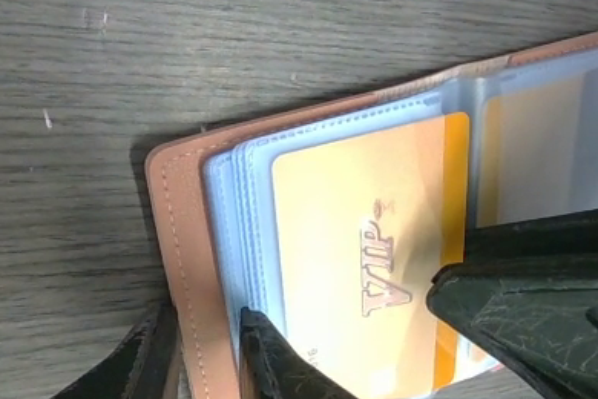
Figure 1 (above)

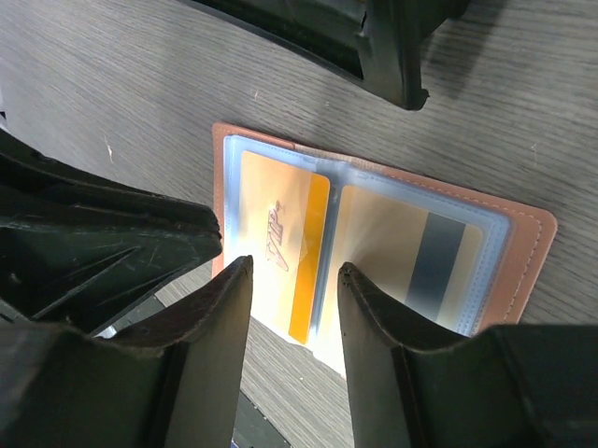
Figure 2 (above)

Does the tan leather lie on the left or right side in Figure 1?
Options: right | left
left
